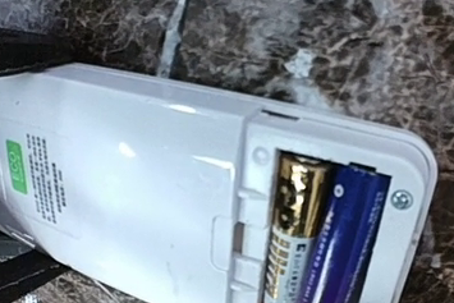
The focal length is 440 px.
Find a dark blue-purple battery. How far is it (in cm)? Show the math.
Position in the image: (347, 237)
Opposite edges: (312, 255), (362, 270)
Apparent span = sqrt((362 - 312)**2 + (270 - 255)**2) = 52 px
Physical span ~ 1.0 cm
Distance = focal length * physical span / apparent span = 440 * 1.0 / 52 = 8.5 cm
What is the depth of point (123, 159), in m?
0.088
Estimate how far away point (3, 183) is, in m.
0.105
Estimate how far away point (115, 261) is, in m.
0.099
